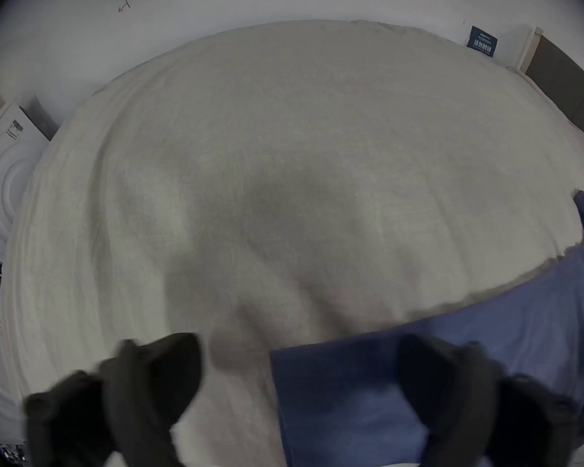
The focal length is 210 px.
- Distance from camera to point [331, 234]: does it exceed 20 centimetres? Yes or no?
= no
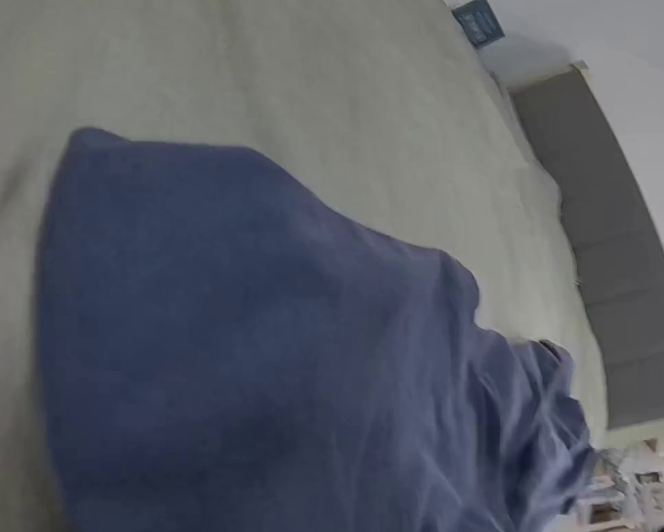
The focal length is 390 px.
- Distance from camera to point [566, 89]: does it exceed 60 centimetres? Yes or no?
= yes
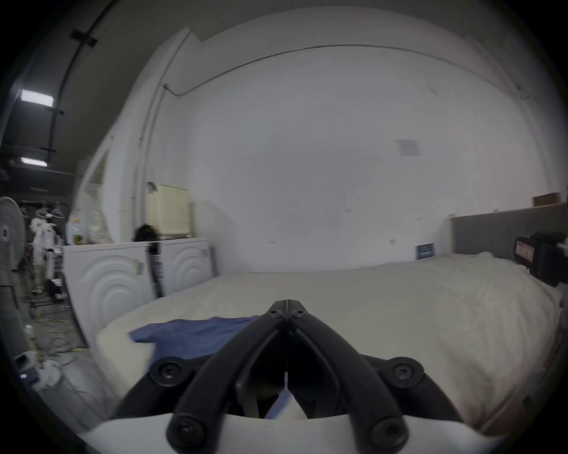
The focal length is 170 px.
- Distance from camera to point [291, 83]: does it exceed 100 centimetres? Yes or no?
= yes
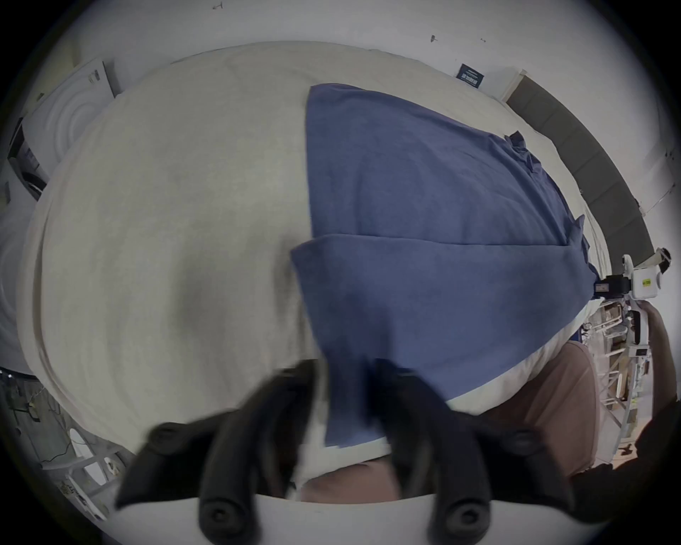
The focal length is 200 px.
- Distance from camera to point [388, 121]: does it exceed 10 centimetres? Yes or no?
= yes
